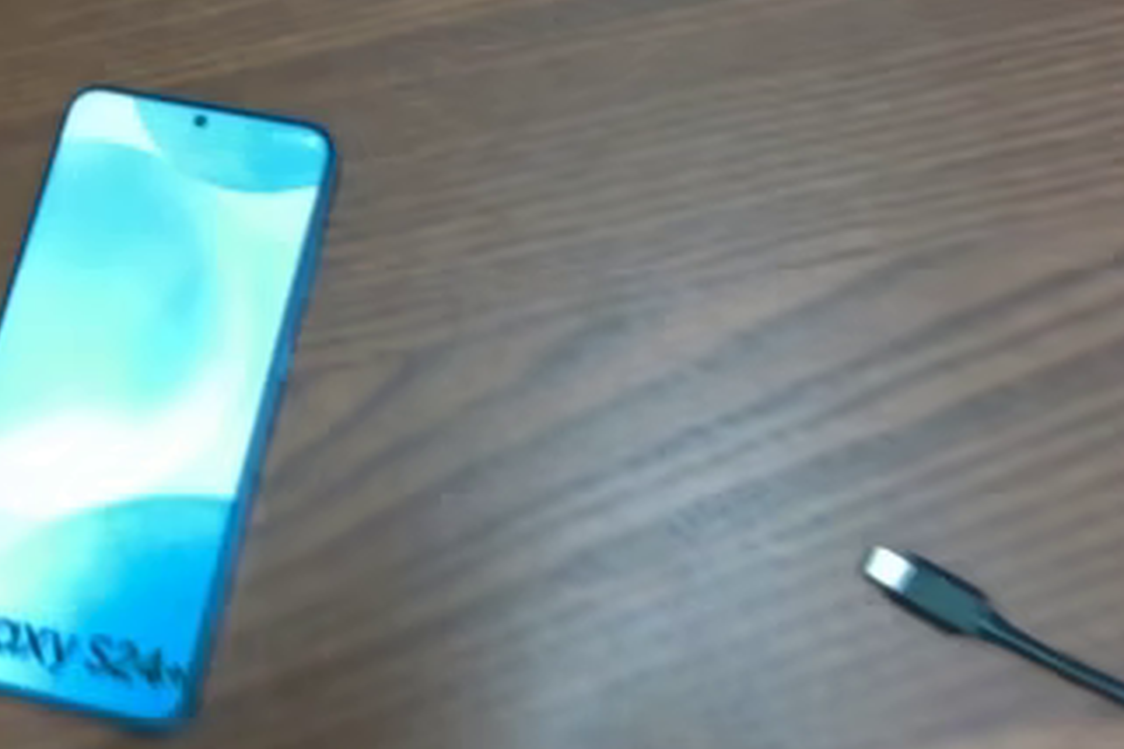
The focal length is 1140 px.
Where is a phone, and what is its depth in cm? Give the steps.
Location: (71, 586)
Edge pixels: (40, 699), (200, 108)
Span in pixels = √((200 − 40)² + (699 − 108)²) = 612 px
Actual span ≈ 15.4 cm
Depth = focal length × actual span / span in pixels = 1140 × 15.4 / 612 = 28.7 cm
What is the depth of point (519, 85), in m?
0.30
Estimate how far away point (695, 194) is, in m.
0.30
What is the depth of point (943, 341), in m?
0.29
